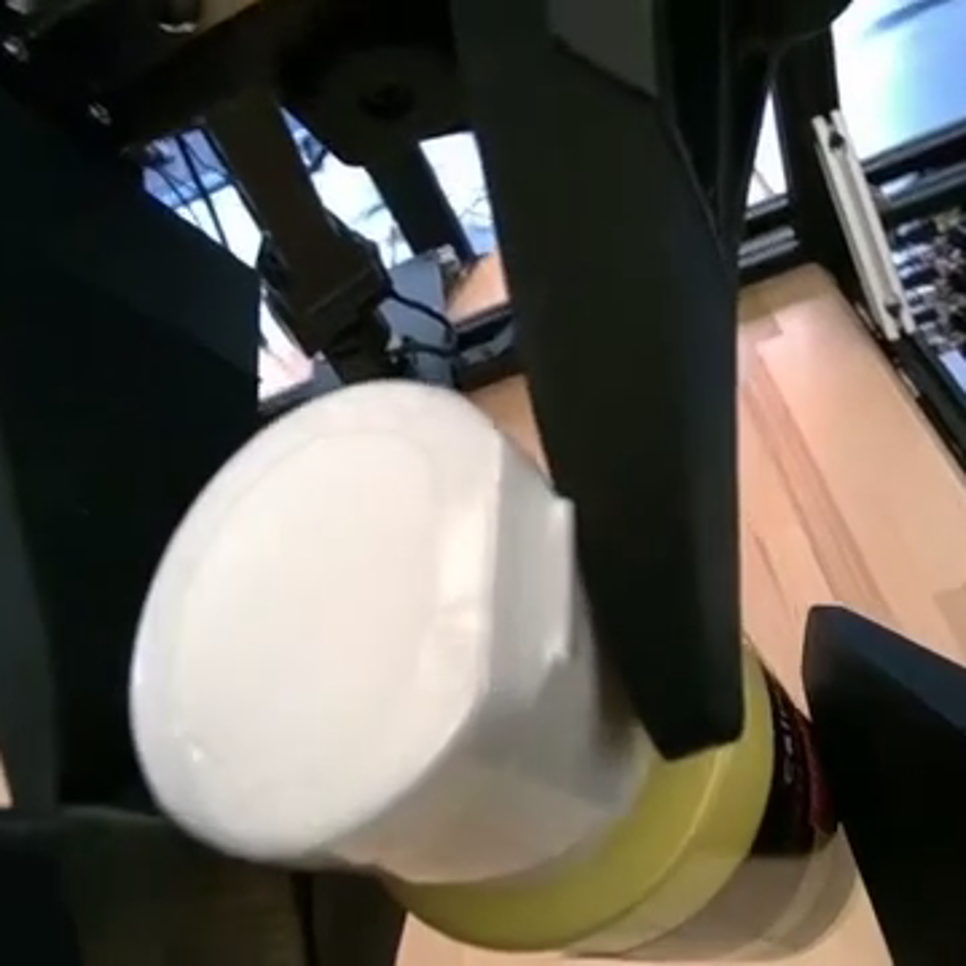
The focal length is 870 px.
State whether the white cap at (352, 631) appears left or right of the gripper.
left
